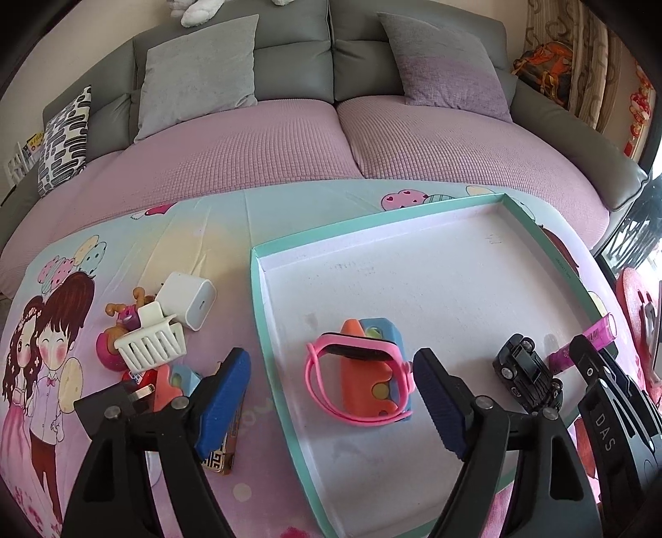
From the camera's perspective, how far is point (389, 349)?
0.132 meters

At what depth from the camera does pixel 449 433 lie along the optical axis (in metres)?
0.068

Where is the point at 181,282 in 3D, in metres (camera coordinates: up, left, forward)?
(0.002, 0.125, 0.189)

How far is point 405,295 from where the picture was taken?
0.650 ft

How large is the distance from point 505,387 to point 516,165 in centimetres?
45.3

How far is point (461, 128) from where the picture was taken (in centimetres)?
43.5

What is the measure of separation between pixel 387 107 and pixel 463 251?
514mm

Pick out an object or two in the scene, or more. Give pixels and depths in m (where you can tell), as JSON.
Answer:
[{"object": "black toy car", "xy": [527, 372], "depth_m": 0.126}, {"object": "black plug", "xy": [107, 407]}, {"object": "pink watch", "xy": [356, 387], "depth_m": 0.140}, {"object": "gold patterned card", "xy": [225, 450]}, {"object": "white toy basket", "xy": [151, 345], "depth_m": 0.141}, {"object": "white charger", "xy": [186, 299], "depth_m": 0.179}]

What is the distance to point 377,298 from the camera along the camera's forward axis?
0.198m

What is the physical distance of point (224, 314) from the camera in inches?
7.78

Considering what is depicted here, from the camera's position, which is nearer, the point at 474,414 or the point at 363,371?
the point at 474,414

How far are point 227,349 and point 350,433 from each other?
0.109 m

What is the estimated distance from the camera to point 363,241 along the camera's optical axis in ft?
0.749

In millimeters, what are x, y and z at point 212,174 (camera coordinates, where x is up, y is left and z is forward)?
(176, 185, 345)

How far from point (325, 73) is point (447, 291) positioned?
0.813 metres

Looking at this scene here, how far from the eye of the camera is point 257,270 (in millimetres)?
193

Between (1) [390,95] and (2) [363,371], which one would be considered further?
(1) [390,95]

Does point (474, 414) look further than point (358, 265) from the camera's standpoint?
No
